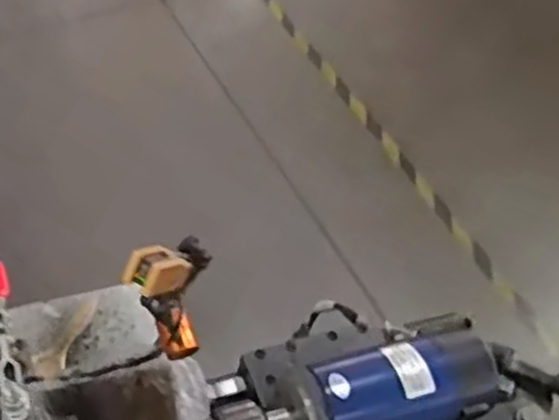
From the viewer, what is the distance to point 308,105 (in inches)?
91.12

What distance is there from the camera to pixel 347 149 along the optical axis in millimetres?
2246

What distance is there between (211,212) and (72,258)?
0.427 m

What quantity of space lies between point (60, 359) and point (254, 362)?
246mm

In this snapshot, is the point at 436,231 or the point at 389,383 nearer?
the point at 389,383

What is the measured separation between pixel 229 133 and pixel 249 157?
88 mm

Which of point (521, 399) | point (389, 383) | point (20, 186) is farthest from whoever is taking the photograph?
point (20, 186)

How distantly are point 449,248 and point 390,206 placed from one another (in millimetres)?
194

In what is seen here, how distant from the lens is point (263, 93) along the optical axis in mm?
2406

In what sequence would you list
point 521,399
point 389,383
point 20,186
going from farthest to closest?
1. point 20,186
2. point 521,399
3. point 389,383

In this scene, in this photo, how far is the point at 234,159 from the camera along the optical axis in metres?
2.090

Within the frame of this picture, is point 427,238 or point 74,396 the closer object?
point 74,396

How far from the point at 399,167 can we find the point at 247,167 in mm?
411

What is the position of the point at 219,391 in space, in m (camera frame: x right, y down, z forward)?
(-0.064, 0.191, 0.812)

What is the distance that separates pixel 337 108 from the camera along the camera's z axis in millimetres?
2259

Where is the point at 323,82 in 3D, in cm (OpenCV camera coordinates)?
(12.1, -36.6, 228.4)

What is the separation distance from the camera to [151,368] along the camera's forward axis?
0.779 m

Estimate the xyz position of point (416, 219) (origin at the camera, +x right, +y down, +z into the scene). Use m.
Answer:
(0.351, 0.025, 2.112)

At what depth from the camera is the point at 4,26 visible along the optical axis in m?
2.465

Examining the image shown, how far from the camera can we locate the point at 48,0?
2.448 m

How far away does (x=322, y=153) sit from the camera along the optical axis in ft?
7.509

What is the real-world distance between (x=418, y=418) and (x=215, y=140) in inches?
56.51
